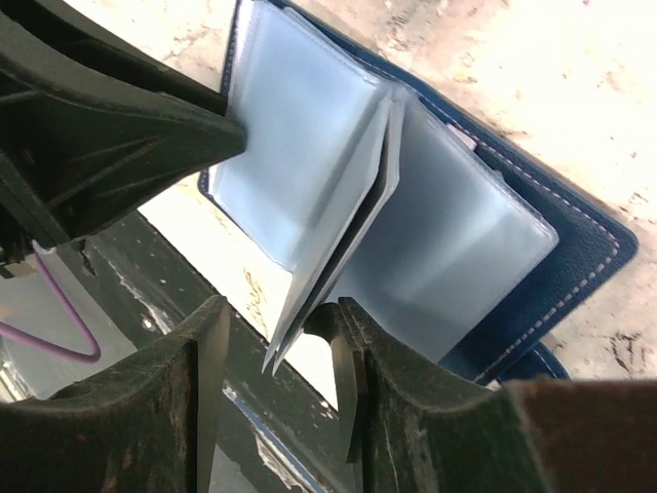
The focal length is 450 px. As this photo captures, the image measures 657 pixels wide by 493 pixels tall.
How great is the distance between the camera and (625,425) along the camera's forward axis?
1.30 inches

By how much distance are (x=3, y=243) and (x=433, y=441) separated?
14.7 cm

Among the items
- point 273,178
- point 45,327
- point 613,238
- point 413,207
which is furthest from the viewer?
point 45,327

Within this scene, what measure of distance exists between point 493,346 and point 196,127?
13.0cm

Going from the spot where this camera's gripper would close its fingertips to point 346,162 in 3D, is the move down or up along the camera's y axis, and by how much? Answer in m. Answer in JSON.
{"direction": "up", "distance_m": 0.049}

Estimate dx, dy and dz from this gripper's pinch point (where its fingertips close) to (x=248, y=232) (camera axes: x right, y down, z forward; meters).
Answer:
(-0.021, -0.026, 0.057)

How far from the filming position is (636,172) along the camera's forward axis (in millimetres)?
121

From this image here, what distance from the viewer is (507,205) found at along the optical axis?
128 mm

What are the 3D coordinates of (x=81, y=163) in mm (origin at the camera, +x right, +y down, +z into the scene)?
(-84, -28, 146)

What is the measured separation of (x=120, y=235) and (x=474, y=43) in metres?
0.259

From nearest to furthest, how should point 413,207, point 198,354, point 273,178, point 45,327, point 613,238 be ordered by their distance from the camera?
point 198,354 < point 613,238 < point 413,207 < point 273,178 < point 45,327

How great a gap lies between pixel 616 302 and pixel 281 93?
12.9 centimetres

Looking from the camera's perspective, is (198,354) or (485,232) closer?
(198,354)

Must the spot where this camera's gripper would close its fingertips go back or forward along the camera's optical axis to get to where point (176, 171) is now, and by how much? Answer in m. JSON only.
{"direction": "forward", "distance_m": 0.025}

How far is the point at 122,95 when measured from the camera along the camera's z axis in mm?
134

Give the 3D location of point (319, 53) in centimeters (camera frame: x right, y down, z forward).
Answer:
(-0.3, -6.5, 15.0)

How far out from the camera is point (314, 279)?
5.51 inches

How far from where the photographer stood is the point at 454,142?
0.133 metres

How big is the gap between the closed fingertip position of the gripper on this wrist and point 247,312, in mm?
101

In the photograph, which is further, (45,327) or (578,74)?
(45,327)

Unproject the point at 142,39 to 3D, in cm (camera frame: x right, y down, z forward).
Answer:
(-9.4, -10.5, 21.8)

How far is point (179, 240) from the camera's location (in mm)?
261

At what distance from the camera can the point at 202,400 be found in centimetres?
10.9

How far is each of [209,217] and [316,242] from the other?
9.7 cm

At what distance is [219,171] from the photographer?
20.2cm

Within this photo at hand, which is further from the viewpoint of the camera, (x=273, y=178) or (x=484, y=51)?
(x=273, y=178)
